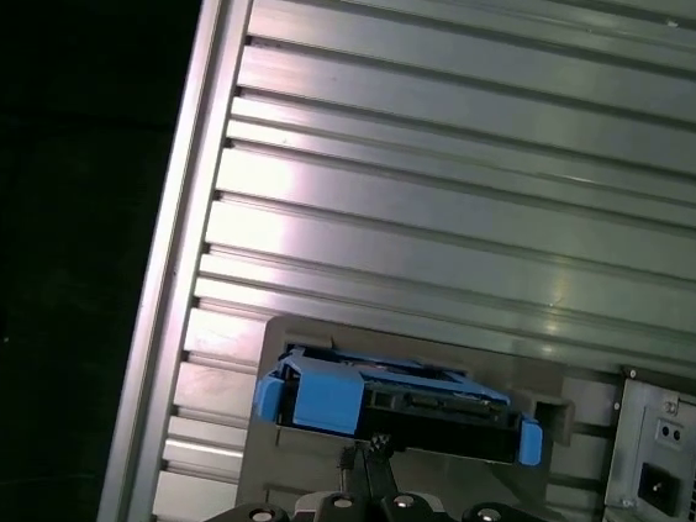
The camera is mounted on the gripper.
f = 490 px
**Question:** Is the spot at pixel x=145, y=99 more than 0.6 m from where the picture was taken?
**Answer:** yep

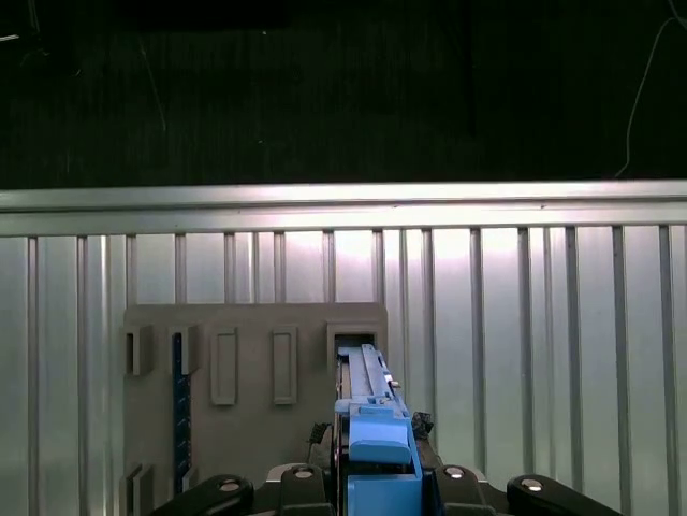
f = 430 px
**Question:** Is the spot at pixel x=668, y=464 more than 0.7 m from where the picture was taken?
**Answer:** nope

